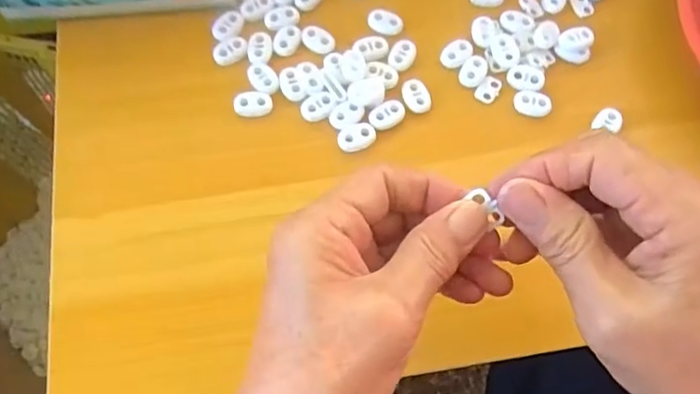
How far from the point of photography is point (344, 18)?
36.9 cm

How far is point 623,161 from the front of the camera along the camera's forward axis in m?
0.204

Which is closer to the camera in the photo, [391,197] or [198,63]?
[391,197]

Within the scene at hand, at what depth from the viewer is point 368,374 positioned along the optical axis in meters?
0.192

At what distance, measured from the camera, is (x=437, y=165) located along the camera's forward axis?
1.116 ft

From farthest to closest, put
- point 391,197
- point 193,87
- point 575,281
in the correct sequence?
point 193,87
point 391,197
point 575,281

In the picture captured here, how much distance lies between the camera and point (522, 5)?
381 mm

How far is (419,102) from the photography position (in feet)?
1.143

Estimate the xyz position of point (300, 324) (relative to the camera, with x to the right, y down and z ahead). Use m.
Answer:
(-0.017, 0.045, 0.201)

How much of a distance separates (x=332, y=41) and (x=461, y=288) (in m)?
0.187

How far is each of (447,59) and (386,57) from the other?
0.125 feet

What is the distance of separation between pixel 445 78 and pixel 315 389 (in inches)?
8.98

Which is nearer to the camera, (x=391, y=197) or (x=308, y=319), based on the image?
(x=308, y=319)

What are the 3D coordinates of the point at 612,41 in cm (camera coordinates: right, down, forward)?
(17.9, -10.6, 39.3)

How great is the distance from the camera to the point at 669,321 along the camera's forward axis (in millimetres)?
192

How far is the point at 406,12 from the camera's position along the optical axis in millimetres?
372

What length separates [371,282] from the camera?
205 millimetres

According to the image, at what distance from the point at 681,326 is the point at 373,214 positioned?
11.4cm

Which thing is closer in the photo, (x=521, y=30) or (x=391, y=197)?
(x=391, y=197)

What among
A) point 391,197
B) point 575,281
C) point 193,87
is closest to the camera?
point 575,281

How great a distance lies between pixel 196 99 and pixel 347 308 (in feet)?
0.644

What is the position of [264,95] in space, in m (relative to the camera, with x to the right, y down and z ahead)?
(-0.052, -0.061, 0.345)

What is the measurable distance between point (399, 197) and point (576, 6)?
0.237 metres
